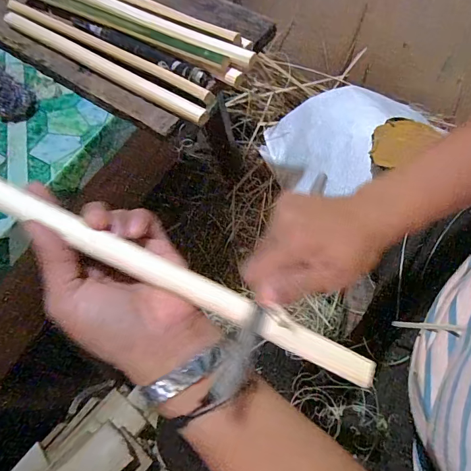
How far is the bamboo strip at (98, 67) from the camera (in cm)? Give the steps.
Endpoints: (4, 18), (207, 120)
True size: about 26.5 cm
Apparent size = sqrt((207 - 4)^2 + (120 - 18)^2) = 227 px
Focal length: about 380 px
Distance = focal length * true size / apparent size = 380 * 26.5 / 227 = 44.4 cm
